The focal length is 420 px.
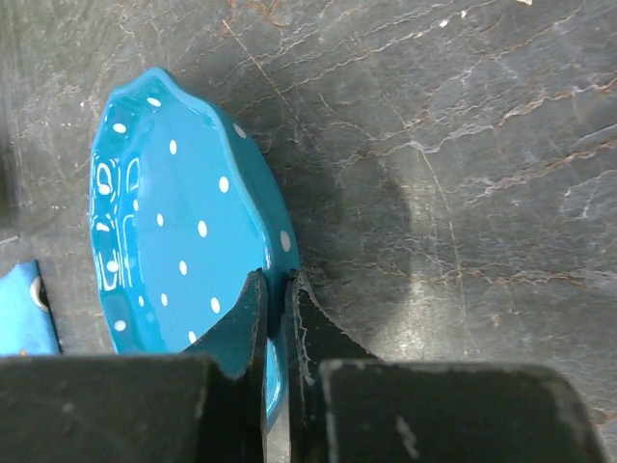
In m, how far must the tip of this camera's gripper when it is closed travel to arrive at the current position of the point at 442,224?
0.068

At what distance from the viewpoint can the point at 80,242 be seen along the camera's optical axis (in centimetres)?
33.3

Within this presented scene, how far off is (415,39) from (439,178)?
54 mm

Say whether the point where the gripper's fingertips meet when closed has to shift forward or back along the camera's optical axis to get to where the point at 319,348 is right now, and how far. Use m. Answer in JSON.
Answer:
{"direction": "back", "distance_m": 0.069}

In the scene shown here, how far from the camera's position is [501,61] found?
147 mm

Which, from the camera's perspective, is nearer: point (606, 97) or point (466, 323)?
point (606, 97)

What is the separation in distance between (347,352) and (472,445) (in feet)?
0.163

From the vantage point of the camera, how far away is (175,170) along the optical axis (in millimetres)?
213

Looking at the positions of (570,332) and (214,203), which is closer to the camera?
(570,332)

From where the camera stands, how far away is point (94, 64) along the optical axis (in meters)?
0.288

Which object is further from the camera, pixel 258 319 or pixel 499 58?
pixel 499 58

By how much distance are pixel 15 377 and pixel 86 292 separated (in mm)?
352

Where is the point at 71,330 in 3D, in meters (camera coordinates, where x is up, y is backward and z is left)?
(-0.090, -0.365, 0.216)

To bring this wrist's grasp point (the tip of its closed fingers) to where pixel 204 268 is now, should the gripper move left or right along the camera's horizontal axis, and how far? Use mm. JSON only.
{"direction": "left", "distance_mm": 42}

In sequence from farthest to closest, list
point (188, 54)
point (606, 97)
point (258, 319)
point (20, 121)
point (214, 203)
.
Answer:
point (20, 121)
point (188, 54)
point (214, 203)
point (606, 97)
point (258, 319)

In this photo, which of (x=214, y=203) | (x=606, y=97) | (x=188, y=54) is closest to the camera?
(x=606, y=97)

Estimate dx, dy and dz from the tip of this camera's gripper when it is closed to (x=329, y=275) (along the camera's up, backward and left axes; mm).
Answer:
(-4, -50, -20)

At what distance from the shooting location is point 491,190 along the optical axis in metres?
0.155

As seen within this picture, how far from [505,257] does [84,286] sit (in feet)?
1.057

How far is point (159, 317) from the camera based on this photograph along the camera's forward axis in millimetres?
256

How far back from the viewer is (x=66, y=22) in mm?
303

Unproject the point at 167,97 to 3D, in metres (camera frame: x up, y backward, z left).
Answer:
(0.065, -0.198, 0.069)

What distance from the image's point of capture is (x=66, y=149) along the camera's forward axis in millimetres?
328

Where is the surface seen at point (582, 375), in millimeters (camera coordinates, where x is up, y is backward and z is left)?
(-49, -146, -93)

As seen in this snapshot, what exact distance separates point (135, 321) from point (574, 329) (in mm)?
240

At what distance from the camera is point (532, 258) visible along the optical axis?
0.150 m

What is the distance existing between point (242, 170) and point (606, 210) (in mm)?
118
